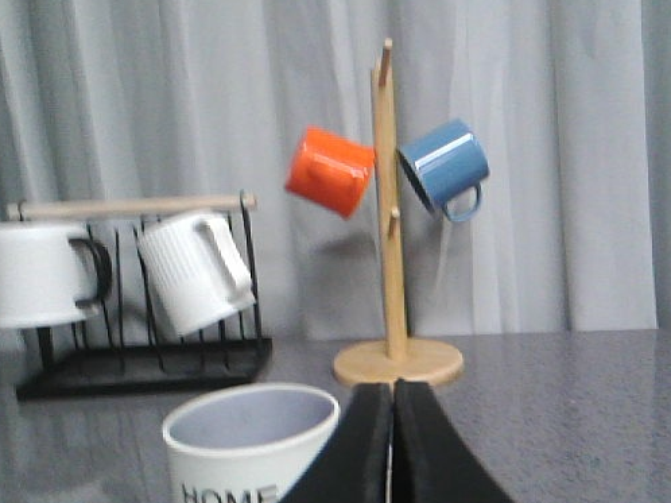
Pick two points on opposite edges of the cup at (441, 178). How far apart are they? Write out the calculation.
Actual size ≈ 7.2 cm
Opposite edges: (417, 191), (485, 157)
Apparent size = sqrt((485 - 417)^2 + (191 - 157)^2) = 76 px
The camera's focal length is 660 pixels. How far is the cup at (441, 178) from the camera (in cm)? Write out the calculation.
Depth = focal length * actual size / apparent size = 660 * 7.2 / 76 = 62.5 cm
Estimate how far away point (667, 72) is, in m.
0.70
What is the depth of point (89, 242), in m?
0.65
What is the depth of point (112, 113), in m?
0.80
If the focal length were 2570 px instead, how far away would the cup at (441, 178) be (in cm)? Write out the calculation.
Depth = focal length * actual size / apparent size = 2570 * 7.2 / 76 = 243.5 cm
